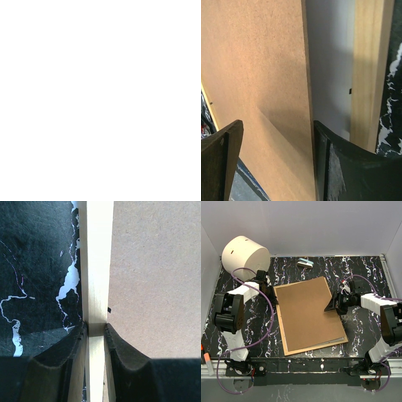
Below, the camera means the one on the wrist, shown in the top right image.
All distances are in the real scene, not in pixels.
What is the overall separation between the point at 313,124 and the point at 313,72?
0.161ft

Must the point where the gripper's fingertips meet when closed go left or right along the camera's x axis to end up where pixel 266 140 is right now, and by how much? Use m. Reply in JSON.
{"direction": "left", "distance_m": 0.020}

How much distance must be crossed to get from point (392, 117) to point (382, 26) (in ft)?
0.20

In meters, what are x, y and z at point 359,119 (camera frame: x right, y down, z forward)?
(0.042, 0.014, 0.137)

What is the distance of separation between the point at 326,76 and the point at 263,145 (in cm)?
13.0

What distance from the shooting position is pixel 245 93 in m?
0.21

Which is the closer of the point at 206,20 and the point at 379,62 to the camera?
the point at 379,62

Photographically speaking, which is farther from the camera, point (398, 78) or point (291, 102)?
point (291, 102)

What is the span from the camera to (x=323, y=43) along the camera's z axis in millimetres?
141

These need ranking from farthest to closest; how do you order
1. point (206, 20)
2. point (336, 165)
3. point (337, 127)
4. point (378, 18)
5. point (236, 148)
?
point (206, 20) > point (337, 127) > point (236, 148) > point (378, 18) > point (336, 165)

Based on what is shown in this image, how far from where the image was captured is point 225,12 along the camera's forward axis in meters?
0.18

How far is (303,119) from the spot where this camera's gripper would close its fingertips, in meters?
0.03

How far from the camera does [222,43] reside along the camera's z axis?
0.21 metres

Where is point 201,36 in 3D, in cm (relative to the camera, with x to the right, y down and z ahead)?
(-15.1, -9.6, 26.0)

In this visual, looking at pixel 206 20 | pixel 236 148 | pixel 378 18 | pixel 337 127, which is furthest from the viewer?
pixel 206 20

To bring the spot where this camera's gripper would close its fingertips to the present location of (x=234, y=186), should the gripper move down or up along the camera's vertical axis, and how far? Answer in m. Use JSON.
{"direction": "down", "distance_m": 0.281}

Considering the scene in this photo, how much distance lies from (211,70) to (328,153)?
26.0 cm

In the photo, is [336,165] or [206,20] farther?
[206,20]

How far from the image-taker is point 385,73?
0.399 ft

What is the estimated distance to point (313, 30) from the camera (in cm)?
14.1

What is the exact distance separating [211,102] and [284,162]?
0.816ft

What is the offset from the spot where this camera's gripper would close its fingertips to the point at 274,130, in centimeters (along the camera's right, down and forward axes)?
(-0.7, 1.2, 3.9)

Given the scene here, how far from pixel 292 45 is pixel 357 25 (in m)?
0.04

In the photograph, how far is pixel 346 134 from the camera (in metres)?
0.16

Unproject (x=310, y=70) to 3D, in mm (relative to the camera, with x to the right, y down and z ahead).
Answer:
(8, -26, 159)

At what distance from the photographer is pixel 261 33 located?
140mm

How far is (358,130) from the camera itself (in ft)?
0.47
